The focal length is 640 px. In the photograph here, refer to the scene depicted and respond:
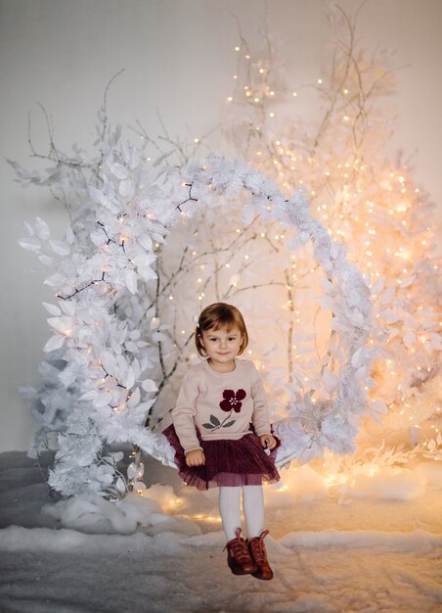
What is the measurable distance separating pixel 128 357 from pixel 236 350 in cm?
72

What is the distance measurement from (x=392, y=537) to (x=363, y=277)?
35.8 inches

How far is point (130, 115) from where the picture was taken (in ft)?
11.0

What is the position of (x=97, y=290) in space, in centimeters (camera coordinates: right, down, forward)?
(-42, -6, 219)

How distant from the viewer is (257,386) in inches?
87.4

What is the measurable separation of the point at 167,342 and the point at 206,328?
3.89 feet

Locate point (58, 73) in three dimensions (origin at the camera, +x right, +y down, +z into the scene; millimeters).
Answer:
(-852, -1215, 3342)

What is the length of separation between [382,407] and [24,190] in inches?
84.7

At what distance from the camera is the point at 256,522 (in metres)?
2.02

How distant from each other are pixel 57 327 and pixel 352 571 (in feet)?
3.99

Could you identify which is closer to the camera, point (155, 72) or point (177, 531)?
point (177, 531)

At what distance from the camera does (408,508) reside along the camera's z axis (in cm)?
251

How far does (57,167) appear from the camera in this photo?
287 centimetres

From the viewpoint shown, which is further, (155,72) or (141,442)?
(155,72)

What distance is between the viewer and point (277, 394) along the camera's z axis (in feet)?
9.30

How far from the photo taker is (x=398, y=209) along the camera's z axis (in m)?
3.10

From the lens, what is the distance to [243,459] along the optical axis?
2.03 meters

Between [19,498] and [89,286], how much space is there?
1041mm

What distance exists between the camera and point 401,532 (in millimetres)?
2250

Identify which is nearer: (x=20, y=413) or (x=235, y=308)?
(x=235, y=308)

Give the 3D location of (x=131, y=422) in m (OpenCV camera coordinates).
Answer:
(-0.31, 0.40, 2.21)
